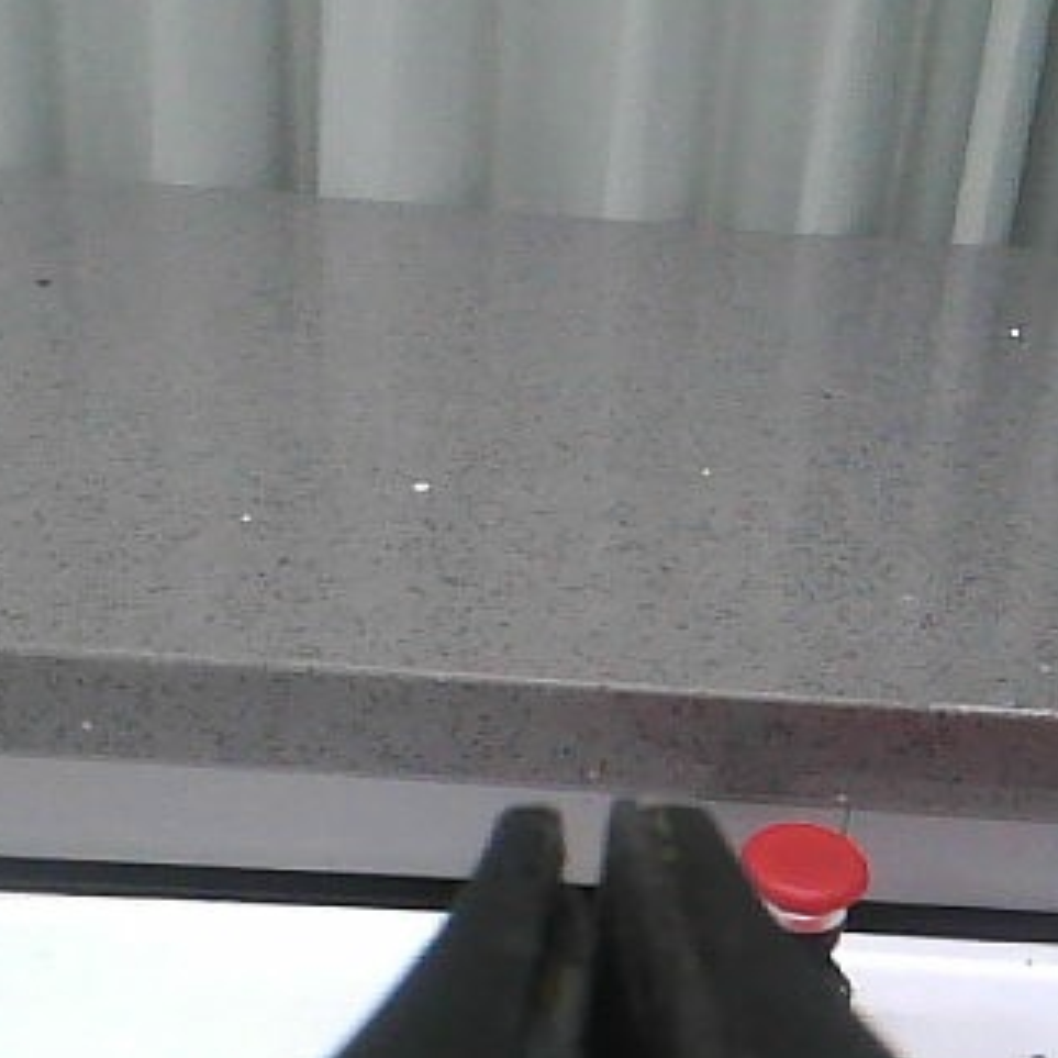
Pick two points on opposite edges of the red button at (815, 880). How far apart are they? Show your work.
Real span ≈ 3.6 cm
Opposite edges: (765, 829), (846, 911)
Span in pixels = √((846 − 765)² + (911 − 829)²) = 115 px
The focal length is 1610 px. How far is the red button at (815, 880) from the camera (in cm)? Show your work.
Distance = focal length × real span / span in pixels = 1610 × 3.6 / 115 = 50.4 cm
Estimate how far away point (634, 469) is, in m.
0.703
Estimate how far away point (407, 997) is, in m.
0.091
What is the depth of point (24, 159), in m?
1.114
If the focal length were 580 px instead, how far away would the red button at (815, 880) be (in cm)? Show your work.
Distance = focal length × real span / span in pixels = 580 × 3.6 / 115 = 18.2 cm
